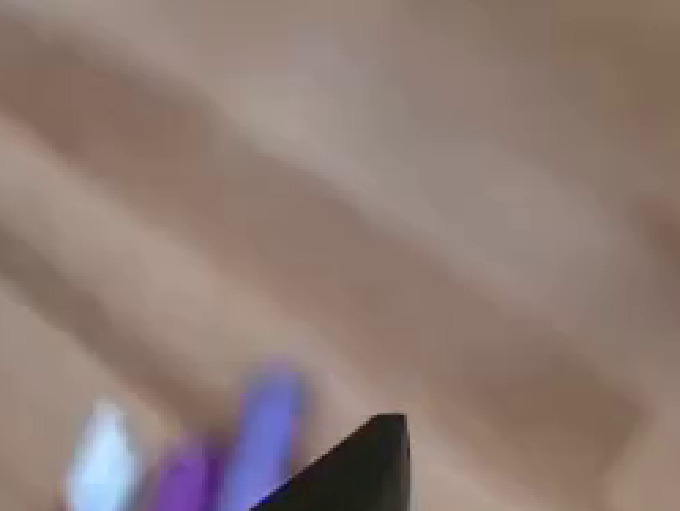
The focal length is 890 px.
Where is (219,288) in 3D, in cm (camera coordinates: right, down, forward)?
(-3.5, 1.0, 27.6)

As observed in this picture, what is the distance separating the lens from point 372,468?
0.287 ft

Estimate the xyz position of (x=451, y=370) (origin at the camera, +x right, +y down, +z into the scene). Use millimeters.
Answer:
(32, 32, 247)

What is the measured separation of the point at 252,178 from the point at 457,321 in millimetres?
76

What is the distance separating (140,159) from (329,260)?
7.0 cm

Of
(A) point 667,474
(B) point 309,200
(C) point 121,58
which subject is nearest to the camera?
(A) point 667,474

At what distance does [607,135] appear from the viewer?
232mm

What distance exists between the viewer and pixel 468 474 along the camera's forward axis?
0.244 meters

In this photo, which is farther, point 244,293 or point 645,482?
point 244,293

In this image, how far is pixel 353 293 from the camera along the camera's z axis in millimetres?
259

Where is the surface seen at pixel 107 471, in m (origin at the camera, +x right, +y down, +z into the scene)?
(-0.070, 0.066, 0.282)

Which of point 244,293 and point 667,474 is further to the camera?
point 244,293

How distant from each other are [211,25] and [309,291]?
8.6 cm

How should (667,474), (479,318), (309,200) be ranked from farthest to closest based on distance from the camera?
(309,200) > (479,318) > (667,474)

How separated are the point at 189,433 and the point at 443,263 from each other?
0.096m

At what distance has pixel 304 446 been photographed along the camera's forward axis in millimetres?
264

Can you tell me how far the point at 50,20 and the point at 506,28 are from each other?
0.488ft

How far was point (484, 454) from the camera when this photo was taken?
24.2 centimetres

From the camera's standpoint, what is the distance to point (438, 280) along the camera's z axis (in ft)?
0.818

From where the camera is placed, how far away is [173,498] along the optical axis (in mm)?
265

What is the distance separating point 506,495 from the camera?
0.786ft

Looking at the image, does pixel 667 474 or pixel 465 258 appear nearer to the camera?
pixel 667 474
